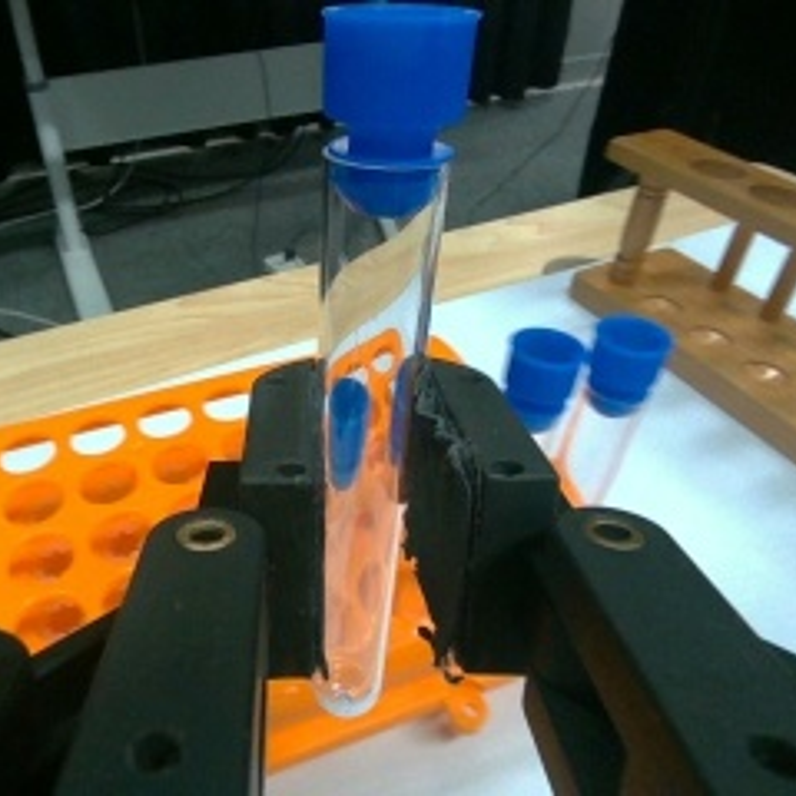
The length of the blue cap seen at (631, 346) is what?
2.2 centimetres.
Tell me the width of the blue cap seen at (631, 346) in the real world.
1.5 centimetres.
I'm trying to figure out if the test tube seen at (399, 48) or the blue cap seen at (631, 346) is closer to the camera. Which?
The test tube.
